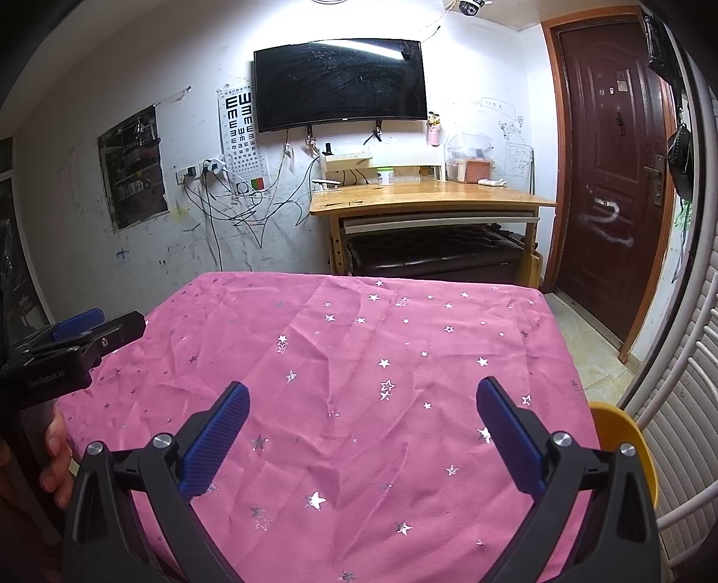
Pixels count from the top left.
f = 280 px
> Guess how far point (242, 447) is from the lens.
~16.9 centimeters
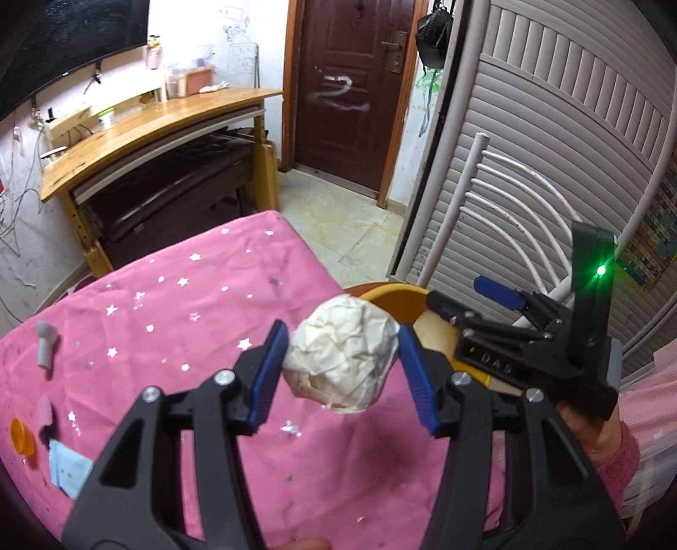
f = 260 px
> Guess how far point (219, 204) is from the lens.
~151.7 centimeters
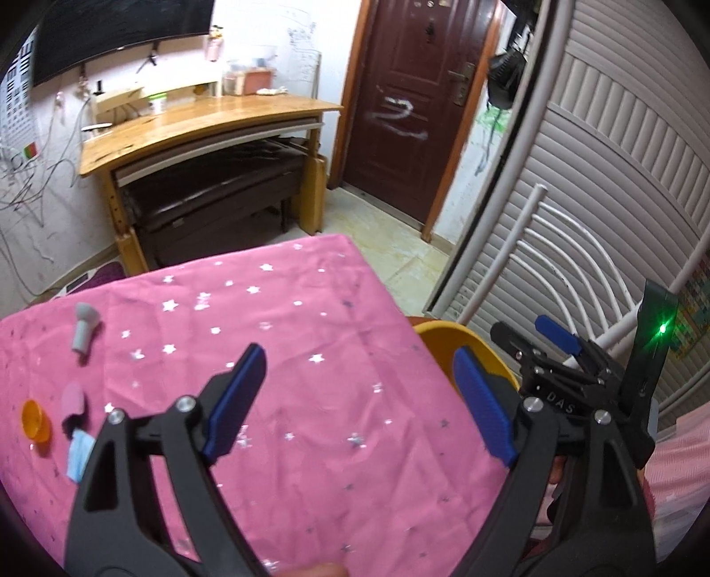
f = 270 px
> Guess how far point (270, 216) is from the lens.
~159.9 centimeters
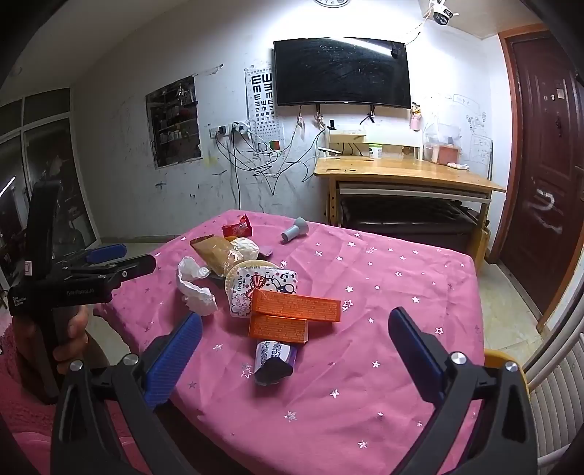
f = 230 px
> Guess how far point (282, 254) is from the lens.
~37.1 centimeters
